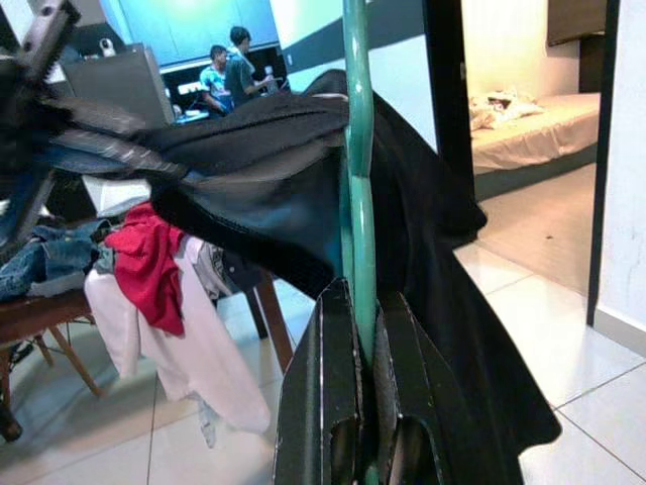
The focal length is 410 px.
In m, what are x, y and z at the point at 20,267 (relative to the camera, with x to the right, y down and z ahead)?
(-0.603, 0.049, 0.808)

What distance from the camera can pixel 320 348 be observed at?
7.5cm

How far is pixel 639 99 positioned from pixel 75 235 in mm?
1317

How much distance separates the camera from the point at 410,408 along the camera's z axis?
0.215 ft

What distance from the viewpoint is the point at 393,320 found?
81 mm

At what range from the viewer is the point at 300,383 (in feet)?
0.230

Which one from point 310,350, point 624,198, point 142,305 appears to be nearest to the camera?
point 310,350

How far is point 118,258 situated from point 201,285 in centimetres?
16.4

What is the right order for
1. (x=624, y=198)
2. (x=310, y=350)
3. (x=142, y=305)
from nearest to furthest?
(x=310, y=350), (x=142, y=305), (x=624, y=198)

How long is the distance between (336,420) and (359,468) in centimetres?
1.0

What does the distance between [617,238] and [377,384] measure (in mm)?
1255

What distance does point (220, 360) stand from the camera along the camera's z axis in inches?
31.94

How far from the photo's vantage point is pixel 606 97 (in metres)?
0.954

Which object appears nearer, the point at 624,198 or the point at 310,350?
the point at 310,350

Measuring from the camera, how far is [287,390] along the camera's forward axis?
2.77 inches

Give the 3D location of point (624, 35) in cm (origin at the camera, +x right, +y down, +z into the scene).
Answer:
(65.0, -44.7, 87.9)

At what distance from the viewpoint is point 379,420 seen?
0.236 ft

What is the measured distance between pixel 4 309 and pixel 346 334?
956 millimetres

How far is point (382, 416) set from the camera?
0.071 metres

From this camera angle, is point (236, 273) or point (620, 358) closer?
point (236, 273)

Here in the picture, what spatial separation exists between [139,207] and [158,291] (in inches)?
9.59

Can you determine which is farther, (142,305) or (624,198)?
(624,198)

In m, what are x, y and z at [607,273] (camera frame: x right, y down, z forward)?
(0.786, 0.086, 1.127)
